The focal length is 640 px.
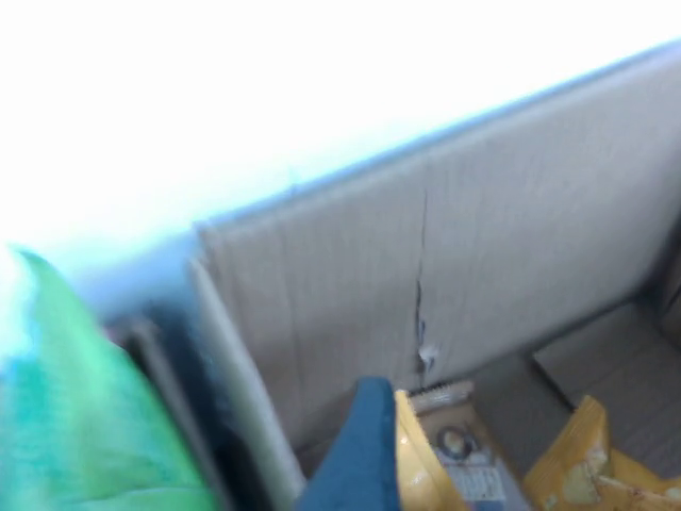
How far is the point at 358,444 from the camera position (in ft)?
0.283
